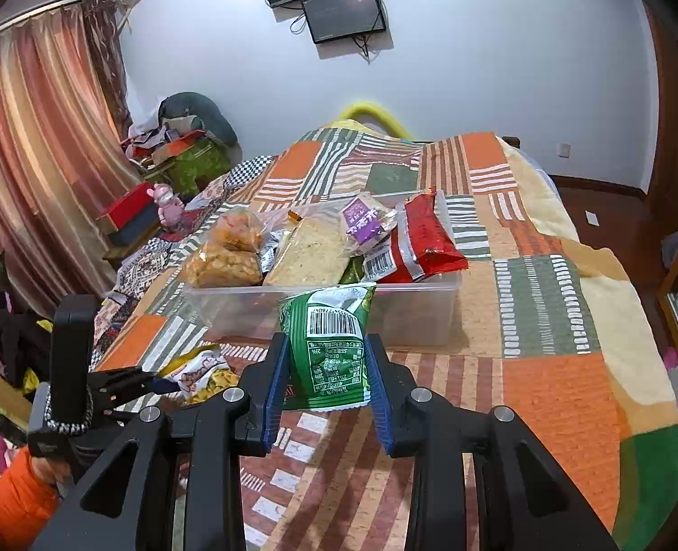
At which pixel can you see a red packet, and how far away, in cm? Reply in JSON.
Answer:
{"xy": [422, 242], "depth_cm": 18.9}

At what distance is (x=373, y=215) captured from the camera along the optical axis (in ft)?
0.682

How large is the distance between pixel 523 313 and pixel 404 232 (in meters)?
0.136

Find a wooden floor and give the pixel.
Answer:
(612,197)

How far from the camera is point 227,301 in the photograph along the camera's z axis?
0.238 m

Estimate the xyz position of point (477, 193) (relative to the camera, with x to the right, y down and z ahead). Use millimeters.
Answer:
(280, -164, 497)

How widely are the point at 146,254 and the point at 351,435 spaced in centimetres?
97.6

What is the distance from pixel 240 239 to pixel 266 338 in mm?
106

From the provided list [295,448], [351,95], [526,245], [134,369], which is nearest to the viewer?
[295,448]

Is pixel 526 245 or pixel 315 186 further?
pixel 315 186

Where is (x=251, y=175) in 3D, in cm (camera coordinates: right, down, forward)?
(-36.1, -41.8, 106.8)

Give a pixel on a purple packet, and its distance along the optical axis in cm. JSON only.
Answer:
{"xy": [364, 222], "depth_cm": 21.1}

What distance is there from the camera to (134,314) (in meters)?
0.430

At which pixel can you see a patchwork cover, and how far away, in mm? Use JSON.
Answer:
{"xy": [535, 292], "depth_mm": 221}

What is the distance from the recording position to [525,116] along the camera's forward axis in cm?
113.3

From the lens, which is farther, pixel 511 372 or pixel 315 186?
pixel 315 186

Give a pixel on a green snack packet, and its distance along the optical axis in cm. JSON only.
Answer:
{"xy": [332, 346], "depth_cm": 11.2}

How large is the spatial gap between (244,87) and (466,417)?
74.19 inches

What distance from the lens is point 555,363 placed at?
0.165 meters

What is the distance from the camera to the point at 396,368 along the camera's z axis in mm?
93

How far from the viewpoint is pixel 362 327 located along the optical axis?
0.388 feet

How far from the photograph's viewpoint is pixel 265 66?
4.163 ft

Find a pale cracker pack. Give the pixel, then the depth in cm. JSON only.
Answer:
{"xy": [309, 256], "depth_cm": 23.6}
